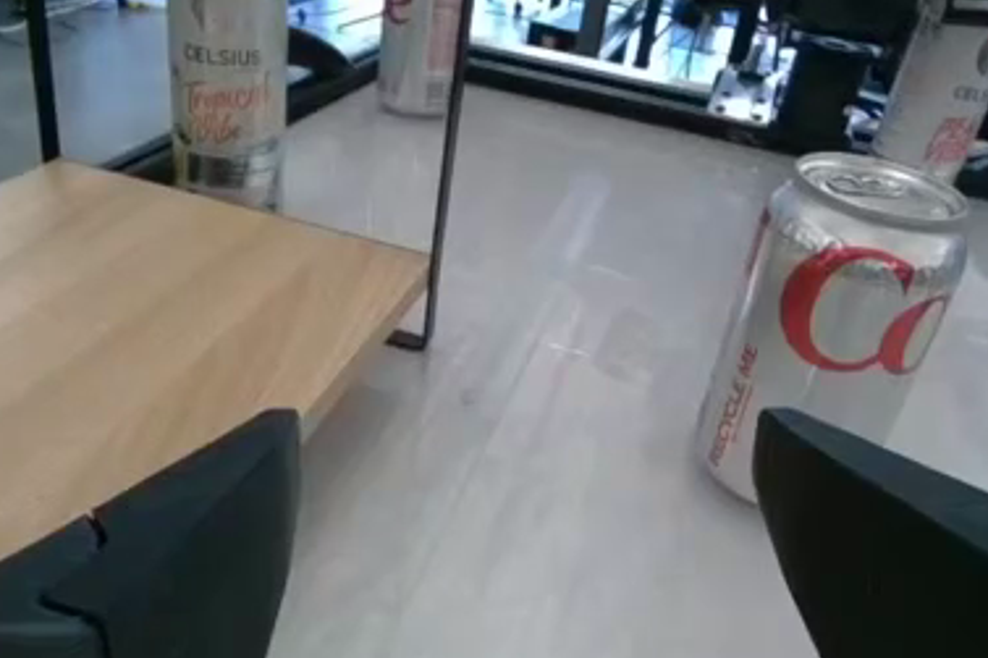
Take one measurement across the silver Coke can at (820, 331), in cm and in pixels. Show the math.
True span ≈ 6.0 cm
Edge pixels: (737, 306), (922, 363)
Span in pixels = √((922 − 737)² + (363 − 306)²) = 194 px
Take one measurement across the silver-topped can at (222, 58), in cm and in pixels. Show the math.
True span ≈ 5.3 cm
Edge pixels: (171, 58), (284, 58)
Span in pixels = 284 − 171 = 113 px
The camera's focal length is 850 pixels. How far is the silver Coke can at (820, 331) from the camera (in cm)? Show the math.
Distance from the camera = focal length × true span / span in pixels = 850 × 6.0 / 194 = 26.3 cm
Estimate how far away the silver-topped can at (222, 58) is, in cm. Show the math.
Distance from the camera = focal length × true span / span in pixels = 850 × 5.3 / 113 = 39.9 cm
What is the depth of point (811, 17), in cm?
47.5
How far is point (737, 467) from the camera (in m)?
0.303
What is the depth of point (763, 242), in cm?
27.8
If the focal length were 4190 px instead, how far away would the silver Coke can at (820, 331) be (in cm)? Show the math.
Distance from the camera = focal length × true span / span in pixels = 4190 × 6.0 / 194 = 129.6 cm
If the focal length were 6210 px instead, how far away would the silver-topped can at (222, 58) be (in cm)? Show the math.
Distance from the camera = focal length × true span / span in pixels = 6210 × 5.3 / 113 = 291.3 cm
